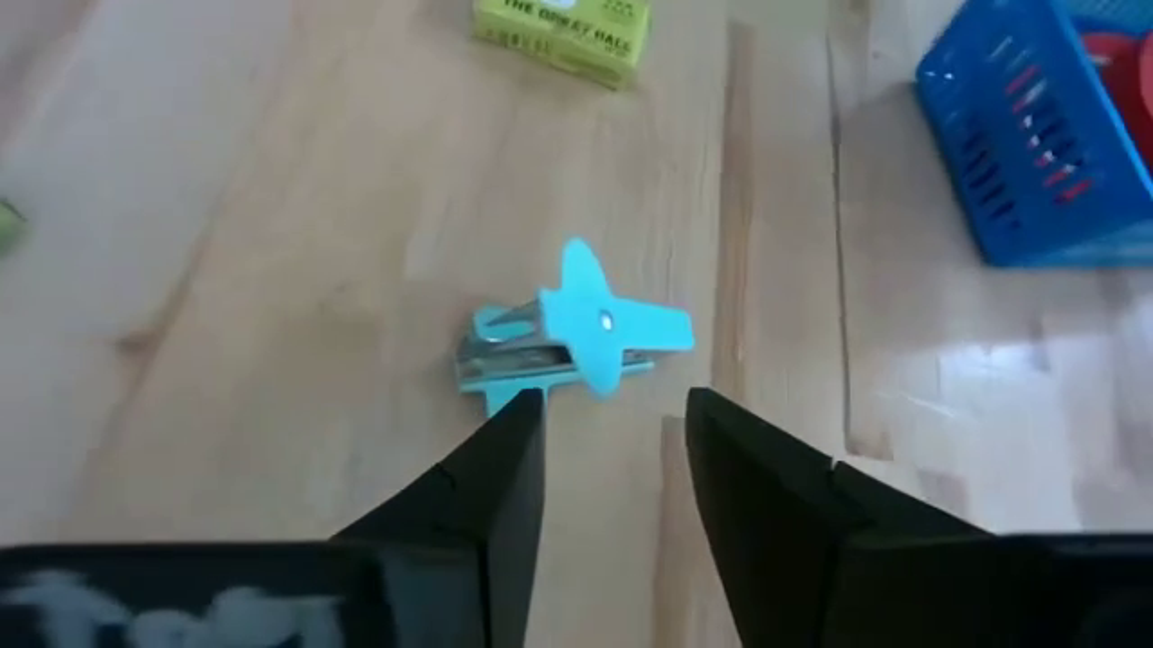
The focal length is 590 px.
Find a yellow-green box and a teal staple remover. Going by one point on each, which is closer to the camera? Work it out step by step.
Yellow-green box: at (586, 35), depth ≈ 17.8 cm
Teal staple remover: at (590, 335), depth ≈ 12.5 cm
Compare the depths: 12.5 < 17.8
Closer to the camera: teal staple remover
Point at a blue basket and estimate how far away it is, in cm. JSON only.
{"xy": [1047, 168], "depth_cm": 18.4}
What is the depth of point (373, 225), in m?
0.153
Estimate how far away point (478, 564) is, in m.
0.056
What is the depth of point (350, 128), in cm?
16.0
